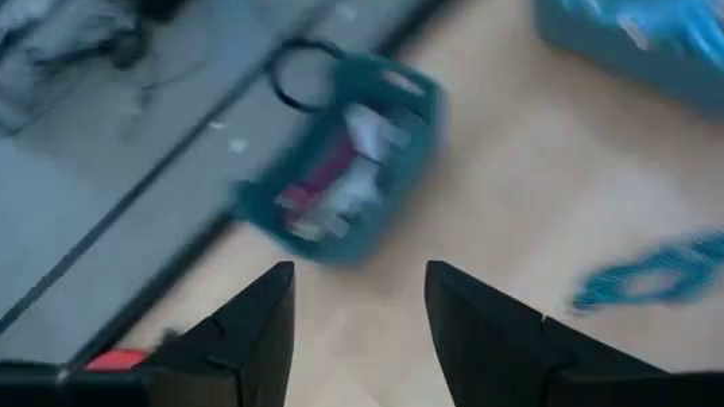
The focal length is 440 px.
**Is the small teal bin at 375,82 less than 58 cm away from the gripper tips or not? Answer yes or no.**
yes

